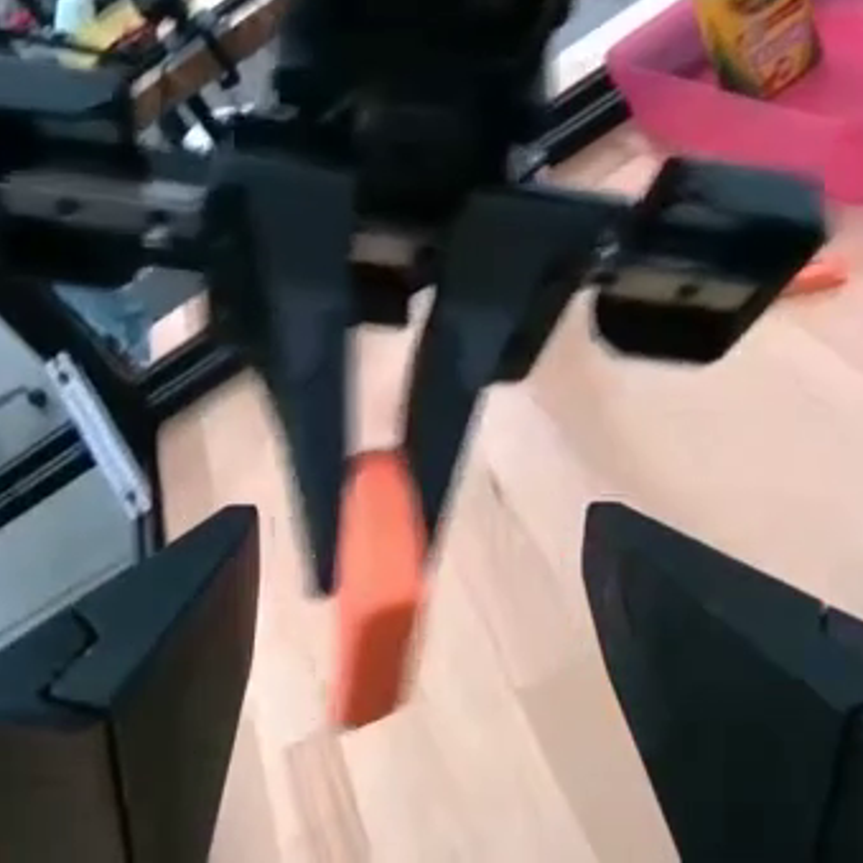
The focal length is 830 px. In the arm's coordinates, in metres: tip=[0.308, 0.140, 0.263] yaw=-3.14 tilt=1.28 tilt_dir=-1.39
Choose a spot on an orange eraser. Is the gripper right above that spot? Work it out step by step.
Orange eraser: at (383, 518)
Going straight down, the gripper lands: below the picture
Gap right in the picture ≈ -0.013 m
Gap up in the picture ≈ 0.019 m
Picture right, in the arm's axes = (cos(yaw), sin(yaw)) = (cos(-3.14), sin(-3.14)) = (-1.000, -0.002)
Picture up, in the arm's axes = (-sin(yaw), cos(yaw)) = (0.002, -1.000)
Move = gap right × picture right + gap up × picture up = -0.013 × (-1.000, -0.002) + 0.019 × (0.002, -1.000) = (0.013, -0.019) m
Target = tip + move = (0.308, 0.140) + (0.013, -0.019) = (0.321, 0.121) m
Distance to move = √(0.013² + (-0.019)²) = 0.023 m
Lined up (within 0.02 m)? 0.023 ≥ 0.02, so no
